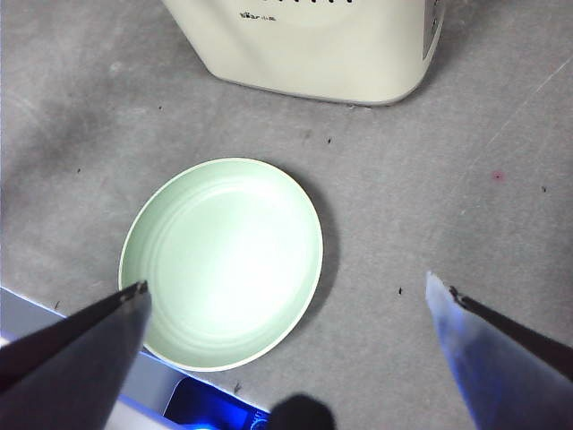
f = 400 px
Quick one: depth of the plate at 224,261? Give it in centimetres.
38.7 cm.
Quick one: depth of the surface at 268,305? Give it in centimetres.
36.3 cm.
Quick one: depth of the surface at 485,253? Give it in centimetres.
33.6 cm.
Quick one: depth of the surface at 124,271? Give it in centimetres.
38.5 cm.
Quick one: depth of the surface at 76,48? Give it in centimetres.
56.2 cm.
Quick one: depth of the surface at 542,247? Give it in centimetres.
32.7 cm.
